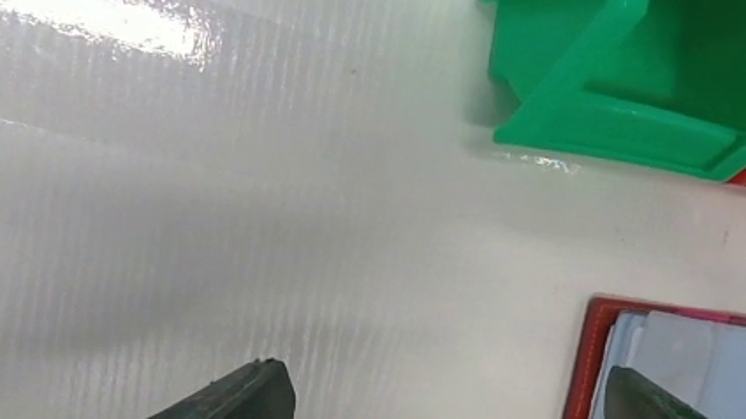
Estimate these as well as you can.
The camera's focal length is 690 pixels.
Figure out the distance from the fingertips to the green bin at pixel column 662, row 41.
0.218 m.

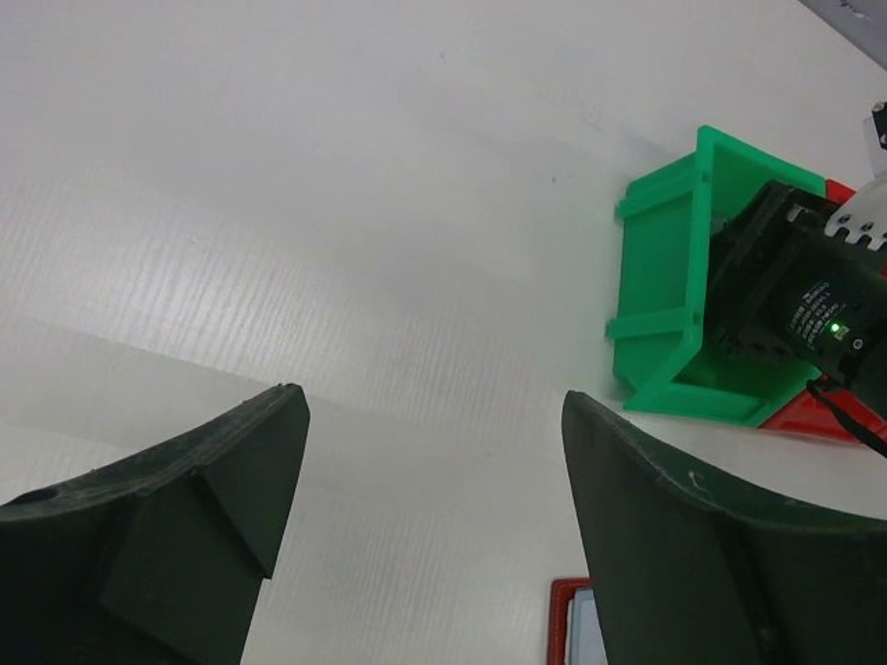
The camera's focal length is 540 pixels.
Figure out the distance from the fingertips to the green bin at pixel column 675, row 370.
0.228 m.

